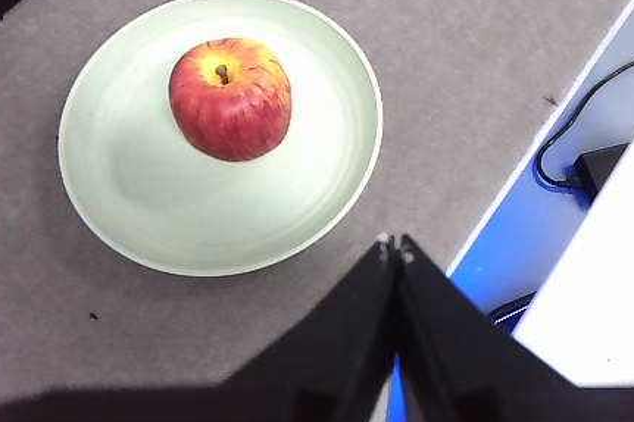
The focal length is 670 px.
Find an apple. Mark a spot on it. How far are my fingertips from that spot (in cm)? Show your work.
Where the fingertips would meet: pixel (394, 258), depth ≈ 13.3 cm
Apple: pixel (230, 99), depth ≈ 39.4 cm
Forward = object depth − fingertip depth = 39.4 − 13.3 = 26.1 cm
Right of the fingertips ≈ -9.7 cm
Down from the fingertips ≈ -4.1 cm
Straight-line distance = √(forward² + right² + down²) = √(26.1² + (-9.7)² + (-4.1)²) = 28.1 cm
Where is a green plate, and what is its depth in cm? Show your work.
Position in the image: (150, 194)
Edge pixels: (59, 134), (381, 134)
Apparent size = 381 − 59 = 322 px
Physical size ≈ 20.0 cm
Depth = focal length × physical size / apparent size = 670 × 20.0 / 322 = 41.6 cm
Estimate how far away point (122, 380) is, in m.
0.379
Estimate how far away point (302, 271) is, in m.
0.410
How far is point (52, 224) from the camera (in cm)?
41.7
